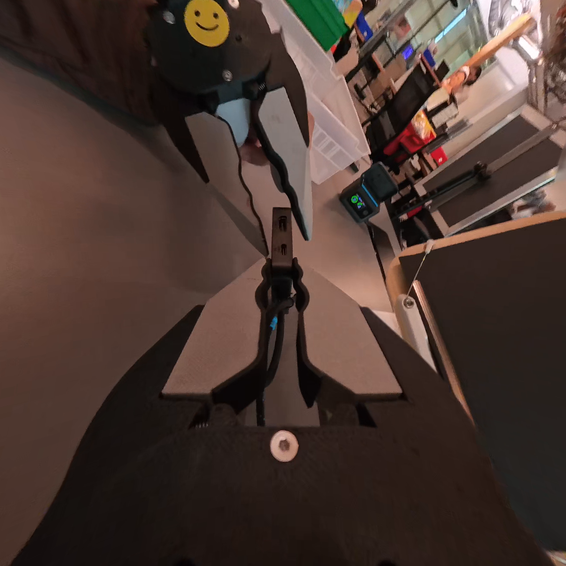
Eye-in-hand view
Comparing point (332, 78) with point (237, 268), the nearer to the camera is point (237, 268).
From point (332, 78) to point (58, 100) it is 45.7cm.
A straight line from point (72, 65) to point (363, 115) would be 586.0cm long.
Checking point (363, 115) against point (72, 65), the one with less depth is point (72, 65).
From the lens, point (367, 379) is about 6.8cm away.
